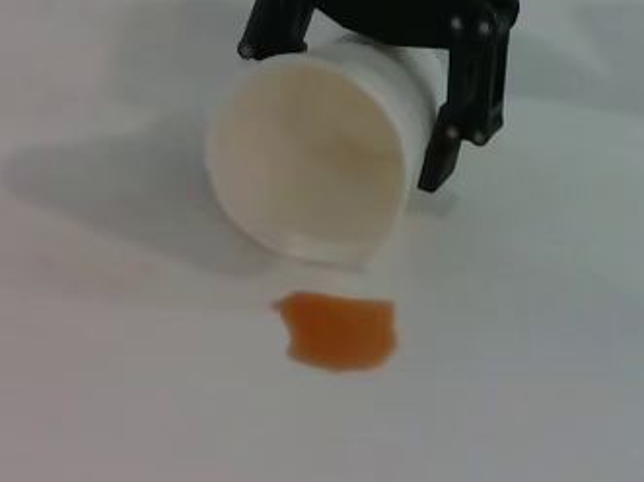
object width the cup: 0.070 m
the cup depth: 0.398 m
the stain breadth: 0.034 m
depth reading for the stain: 0.374 m
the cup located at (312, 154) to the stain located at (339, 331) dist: 0.062 m
